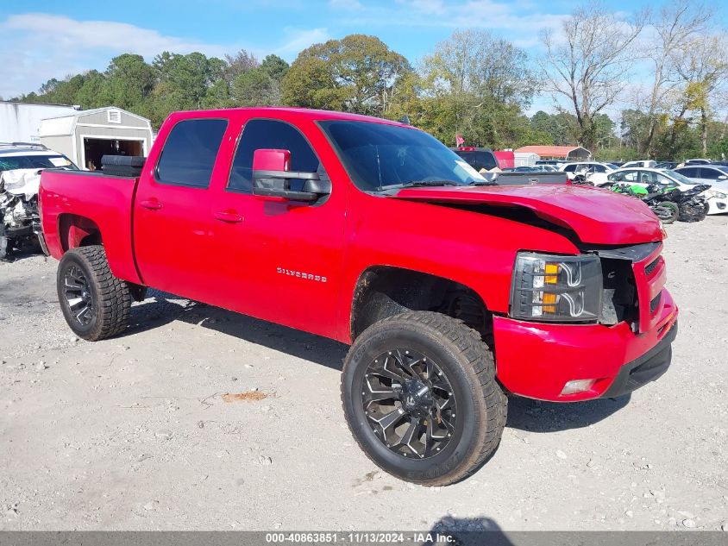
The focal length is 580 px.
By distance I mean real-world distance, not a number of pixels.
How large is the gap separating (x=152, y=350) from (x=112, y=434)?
1.58m

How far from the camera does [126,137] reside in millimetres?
25946

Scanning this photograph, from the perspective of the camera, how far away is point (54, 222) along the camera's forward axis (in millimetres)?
5569

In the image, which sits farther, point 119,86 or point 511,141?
point 119,86

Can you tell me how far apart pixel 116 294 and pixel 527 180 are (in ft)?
12.0

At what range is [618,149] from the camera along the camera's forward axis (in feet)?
214

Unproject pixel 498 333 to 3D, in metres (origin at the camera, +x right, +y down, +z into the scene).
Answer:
(0.66, 0.30, 2.84)

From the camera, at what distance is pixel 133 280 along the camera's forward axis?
4877mm

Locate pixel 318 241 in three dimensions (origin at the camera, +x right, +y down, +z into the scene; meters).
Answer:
(-0.27, -0.19, 3.51)

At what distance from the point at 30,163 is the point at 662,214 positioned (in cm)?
1613

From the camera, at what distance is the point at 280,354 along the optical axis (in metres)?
5.15

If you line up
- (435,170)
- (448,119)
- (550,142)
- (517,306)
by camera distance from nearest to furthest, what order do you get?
1. (517,306)
2. (435,170)
3. (448,119)
4. (550,142)

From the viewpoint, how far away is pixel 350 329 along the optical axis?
353 cm

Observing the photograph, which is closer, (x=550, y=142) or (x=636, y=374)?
(x=636, y=374)

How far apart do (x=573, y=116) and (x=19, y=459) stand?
5472 cm

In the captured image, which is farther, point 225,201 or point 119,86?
point 119,86

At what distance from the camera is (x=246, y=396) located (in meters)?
4.30

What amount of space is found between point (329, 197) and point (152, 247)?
1.82 m

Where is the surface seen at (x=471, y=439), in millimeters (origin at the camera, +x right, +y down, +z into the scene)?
(535, 828, 2880)

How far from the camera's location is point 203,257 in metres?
4.19

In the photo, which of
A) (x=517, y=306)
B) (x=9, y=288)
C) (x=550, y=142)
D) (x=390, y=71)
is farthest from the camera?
(x=550, y=142)

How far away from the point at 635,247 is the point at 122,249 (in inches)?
152

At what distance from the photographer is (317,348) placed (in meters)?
5.27
